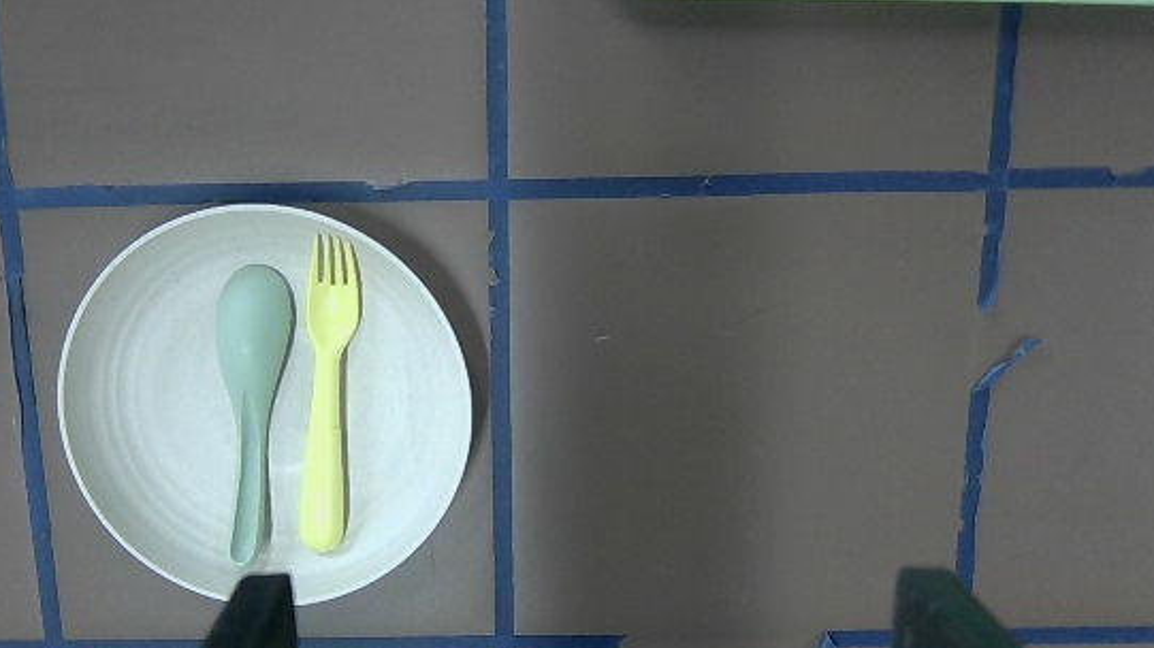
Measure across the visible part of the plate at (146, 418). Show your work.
Actual size ≈ 20.0 cm
Edge pixels: (58, 405), (470, 405)
Apparent size = 470 - 58 = 412 px
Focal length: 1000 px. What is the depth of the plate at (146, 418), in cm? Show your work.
Depth = focal length × actual size / apparent size = 1000 × 20.0 / 412 = 48.5 cm
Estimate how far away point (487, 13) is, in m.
0.465
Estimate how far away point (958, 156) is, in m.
0.475
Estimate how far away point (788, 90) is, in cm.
47.0
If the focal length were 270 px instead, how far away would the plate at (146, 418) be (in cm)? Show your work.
Depth = focal length × actual size / apparent size = 270 × 20.0 / 412 = 13.1 cm
